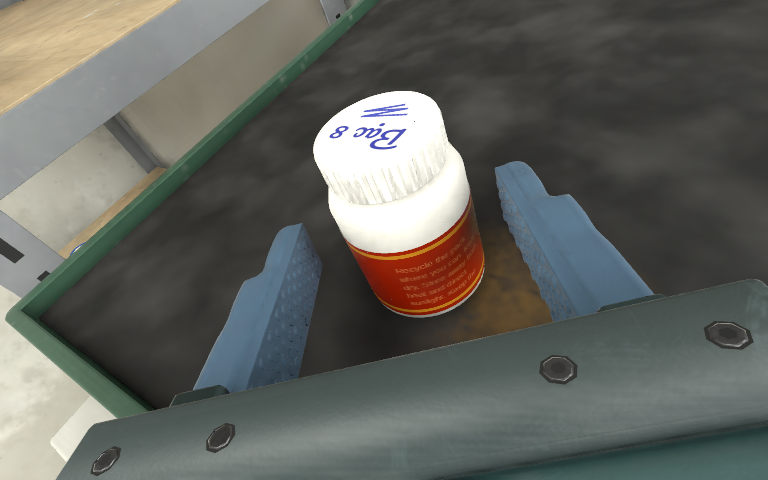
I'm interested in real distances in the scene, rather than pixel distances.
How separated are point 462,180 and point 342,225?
0.04m

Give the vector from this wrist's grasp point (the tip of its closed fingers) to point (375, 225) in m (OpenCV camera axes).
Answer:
(-0.009, 0.003, -0.028)

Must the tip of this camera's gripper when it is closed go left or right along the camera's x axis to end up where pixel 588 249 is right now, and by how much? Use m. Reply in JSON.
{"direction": "right", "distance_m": 0.038}

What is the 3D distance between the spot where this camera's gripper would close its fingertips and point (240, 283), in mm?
96

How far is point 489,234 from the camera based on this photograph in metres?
0.18

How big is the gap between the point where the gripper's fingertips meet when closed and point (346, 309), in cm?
4.7

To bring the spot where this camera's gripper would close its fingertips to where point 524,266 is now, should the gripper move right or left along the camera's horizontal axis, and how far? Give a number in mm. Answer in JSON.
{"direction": "right", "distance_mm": 47}

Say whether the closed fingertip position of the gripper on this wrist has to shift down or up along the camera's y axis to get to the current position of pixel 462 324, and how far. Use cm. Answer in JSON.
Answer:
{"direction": "down", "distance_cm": 3.8}

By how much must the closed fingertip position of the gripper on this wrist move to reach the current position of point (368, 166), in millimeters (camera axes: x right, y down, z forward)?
(-11, -12, -40)

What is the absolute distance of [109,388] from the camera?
6.72 inches

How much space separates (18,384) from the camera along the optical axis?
1.13 metres

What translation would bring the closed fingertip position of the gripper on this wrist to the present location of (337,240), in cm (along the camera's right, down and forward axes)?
(-2.9, 0.8, 5.1)

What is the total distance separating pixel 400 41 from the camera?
338 millimetres

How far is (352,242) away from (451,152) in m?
0.04

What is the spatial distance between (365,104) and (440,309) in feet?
0.25

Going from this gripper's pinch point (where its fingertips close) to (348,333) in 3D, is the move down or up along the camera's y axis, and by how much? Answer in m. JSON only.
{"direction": "down", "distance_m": 0.044}

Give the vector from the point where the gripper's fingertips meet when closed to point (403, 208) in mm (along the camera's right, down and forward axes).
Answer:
(-1, -1, -32)

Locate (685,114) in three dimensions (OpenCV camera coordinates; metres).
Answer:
(0.135, -0.056, 0.190)

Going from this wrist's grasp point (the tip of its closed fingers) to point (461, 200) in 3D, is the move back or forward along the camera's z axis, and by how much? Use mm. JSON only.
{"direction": "back", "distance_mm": 22}

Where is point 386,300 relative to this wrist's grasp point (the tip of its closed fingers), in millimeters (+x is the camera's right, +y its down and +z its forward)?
(-6, 30, 5)
